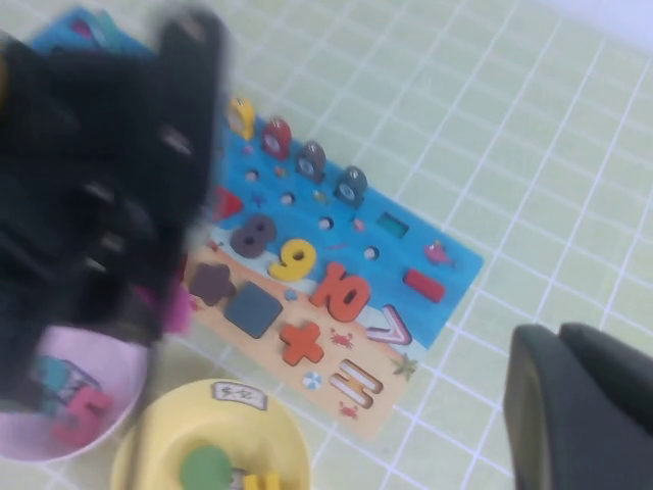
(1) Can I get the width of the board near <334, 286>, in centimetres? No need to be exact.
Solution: Roughly 20 cm.
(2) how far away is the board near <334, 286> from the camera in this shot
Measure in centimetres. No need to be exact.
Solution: I'd say 47 cm.
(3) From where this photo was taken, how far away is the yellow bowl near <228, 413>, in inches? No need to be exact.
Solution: It's 17 in away.
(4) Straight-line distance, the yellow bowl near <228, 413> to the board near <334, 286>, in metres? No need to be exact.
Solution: They're about 0.12 m apart.
